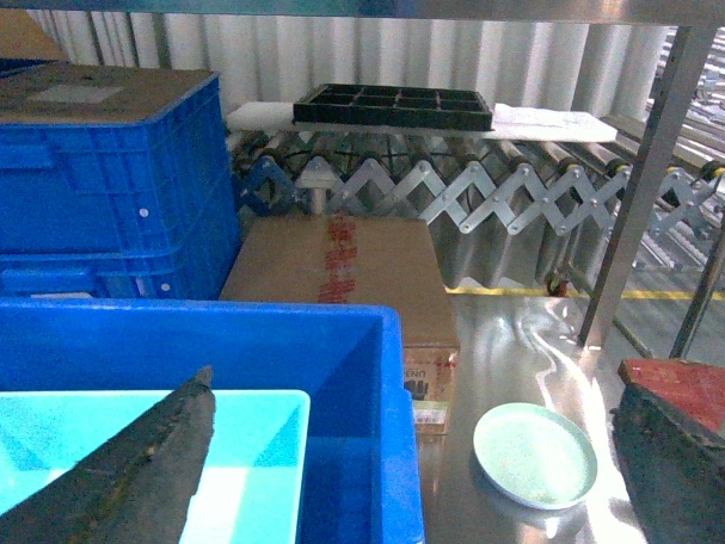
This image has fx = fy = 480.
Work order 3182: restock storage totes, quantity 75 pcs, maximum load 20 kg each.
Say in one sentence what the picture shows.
The picture shows a robot gripper's view of a work area with blue plastic containers, a brown cardboard box, a pale round dish and metal framework.
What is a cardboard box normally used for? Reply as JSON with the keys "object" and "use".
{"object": "cardboard box", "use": "packing, storing or shipping goods"}
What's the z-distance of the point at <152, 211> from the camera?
59.2 centimetres.
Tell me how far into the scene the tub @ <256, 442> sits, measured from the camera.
46.8 centimetres.
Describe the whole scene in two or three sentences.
Blue plastic containers fill the left side, with a pale turquoise surface visible inside the nearest one and a cardboard box behind it. To the right, a pale round dish rests on a shiny metal surface. Behind them are a metal frame with crisscrossing silver strips, a black tray on top and a pale ridged backdrop, while dark gripper fingers intrude at the lower edges.
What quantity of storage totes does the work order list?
75 pcs
